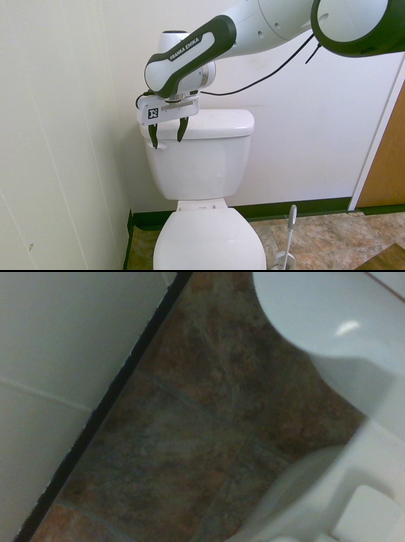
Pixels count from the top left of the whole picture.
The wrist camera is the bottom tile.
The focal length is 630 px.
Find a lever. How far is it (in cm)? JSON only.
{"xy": [337, 303], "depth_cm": 19.5}
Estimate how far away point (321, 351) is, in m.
0.20
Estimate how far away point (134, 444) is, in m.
0.82
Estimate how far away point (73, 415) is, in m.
0.68
